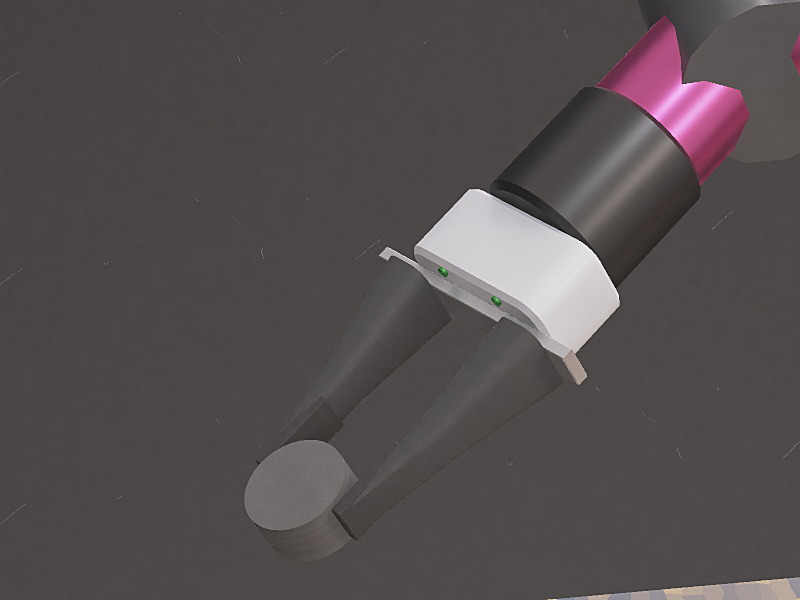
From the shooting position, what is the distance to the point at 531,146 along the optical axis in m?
1.345

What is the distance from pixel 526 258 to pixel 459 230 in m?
0.040

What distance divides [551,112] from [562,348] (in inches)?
82.88

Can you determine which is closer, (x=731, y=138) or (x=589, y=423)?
(x=731, y=138)

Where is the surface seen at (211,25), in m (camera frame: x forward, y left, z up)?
(3.539, 0.209, 0.304)

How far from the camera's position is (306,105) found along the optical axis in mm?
3408

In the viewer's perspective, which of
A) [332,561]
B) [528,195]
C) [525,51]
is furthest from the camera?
[525,51]

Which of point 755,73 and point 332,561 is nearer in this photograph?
point 755,73

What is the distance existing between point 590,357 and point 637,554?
283 millimetres

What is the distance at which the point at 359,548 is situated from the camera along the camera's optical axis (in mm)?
2846

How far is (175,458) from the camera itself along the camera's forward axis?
2.950 m

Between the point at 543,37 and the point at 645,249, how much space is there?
85.75 inches

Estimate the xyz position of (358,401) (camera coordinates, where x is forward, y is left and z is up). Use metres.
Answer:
(1.346, 0.017, -0.043)

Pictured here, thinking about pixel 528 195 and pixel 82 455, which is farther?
pixel 82 455

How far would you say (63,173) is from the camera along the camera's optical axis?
3.319 meters

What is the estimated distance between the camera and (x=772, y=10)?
4.348 feet

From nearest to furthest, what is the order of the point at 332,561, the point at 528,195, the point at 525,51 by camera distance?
the point at 528,195 < the point at 332,561 < the point at 525,51

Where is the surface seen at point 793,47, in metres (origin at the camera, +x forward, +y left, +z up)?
(1.338, -0.165, 0.106)

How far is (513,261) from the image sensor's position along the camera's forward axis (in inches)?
51.95

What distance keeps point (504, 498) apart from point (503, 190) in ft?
5.167

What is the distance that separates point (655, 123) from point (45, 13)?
2.304m

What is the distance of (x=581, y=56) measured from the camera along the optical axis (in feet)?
11.390

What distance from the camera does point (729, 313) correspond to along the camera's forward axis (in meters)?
3.104
